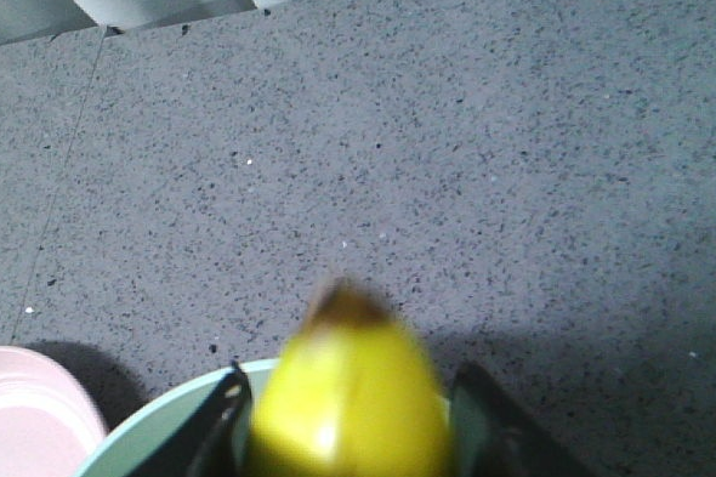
Operator: The plate at 26,425 closer than 600 mm to the fingertips? Return a boolean.
Robot: true
